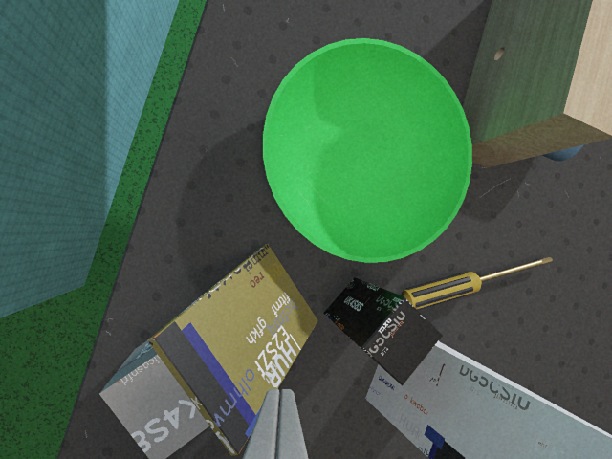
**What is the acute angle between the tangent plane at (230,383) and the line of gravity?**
41°

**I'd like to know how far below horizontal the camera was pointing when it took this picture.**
78°

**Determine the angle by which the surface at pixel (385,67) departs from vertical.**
40°

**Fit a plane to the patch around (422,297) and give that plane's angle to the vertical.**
82°

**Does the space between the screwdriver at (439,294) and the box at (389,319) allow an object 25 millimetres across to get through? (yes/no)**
No

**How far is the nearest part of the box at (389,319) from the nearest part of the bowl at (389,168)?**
14 millimetres

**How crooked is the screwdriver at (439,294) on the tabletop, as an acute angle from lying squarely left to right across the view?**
12°

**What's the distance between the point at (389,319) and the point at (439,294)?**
88 millimetres

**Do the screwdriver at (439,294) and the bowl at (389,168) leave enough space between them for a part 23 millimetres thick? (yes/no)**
Yes

